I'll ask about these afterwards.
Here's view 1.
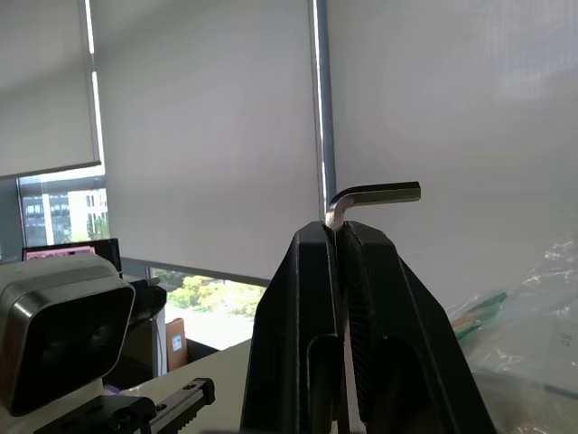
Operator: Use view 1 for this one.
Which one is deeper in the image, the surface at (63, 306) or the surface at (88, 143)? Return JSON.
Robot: {"estimate": "surface at (88, 143)"}
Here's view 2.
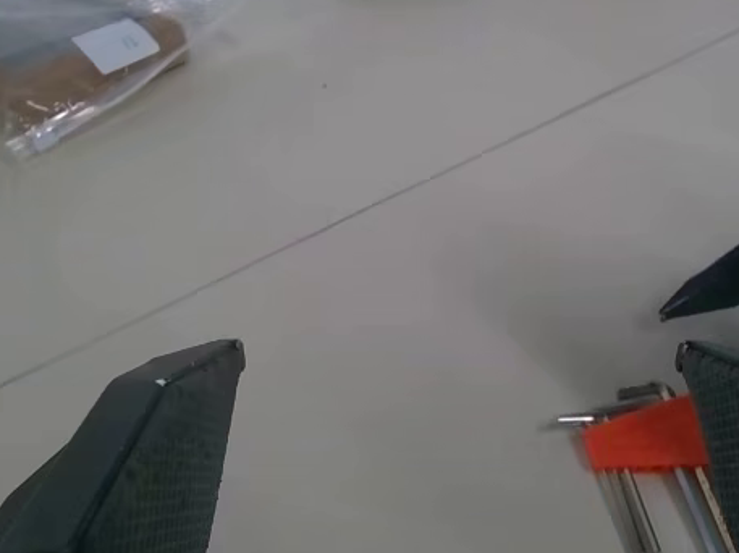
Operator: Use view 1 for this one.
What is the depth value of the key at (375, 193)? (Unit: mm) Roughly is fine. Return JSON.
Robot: {"estimate_mm": 100}
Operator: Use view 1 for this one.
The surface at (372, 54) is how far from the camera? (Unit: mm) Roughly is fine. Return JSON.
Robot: {"estimate_mm": 715}
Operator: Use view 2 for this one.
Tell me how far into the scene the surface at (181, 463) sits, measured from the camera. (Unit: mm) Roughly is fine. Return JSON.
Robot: {"estimate_mm": 75}
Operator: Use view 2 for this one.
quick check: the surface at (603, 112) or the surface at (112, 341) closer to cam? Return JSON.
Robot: {"estimate": "surface at (112, 341)"}
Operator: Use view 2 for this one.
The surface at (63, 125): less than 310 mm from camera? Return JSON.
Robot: {"estimate": false}
